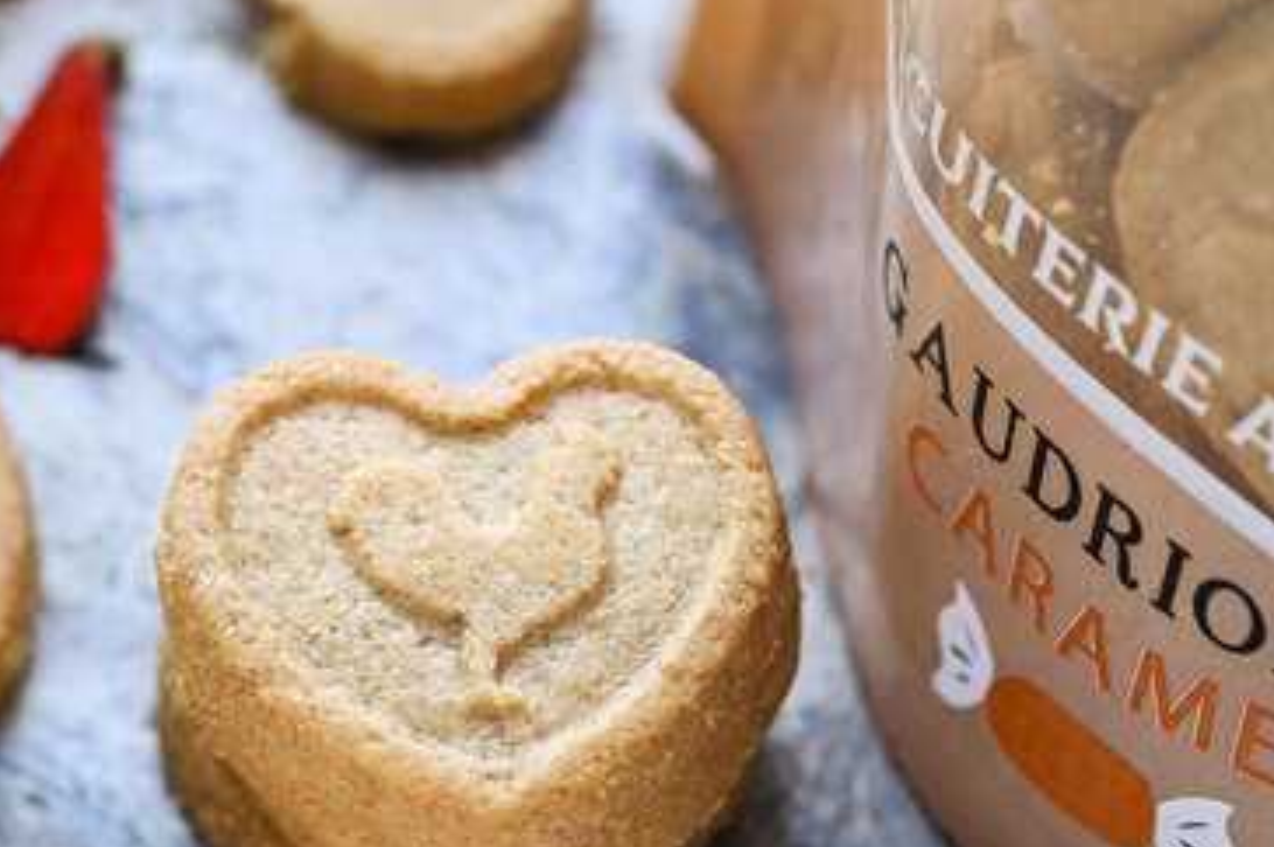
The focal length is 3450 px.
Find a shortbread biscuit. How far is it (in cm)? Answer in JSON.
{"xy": [481, 617], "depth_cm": 27.9}
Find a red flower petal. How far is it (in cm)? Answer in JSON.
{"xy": [40, 218], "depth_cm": 34.5}
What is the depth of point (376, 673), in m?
0.278
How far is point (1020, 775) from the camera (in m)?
0.293
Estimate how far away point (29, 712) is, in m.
0.315
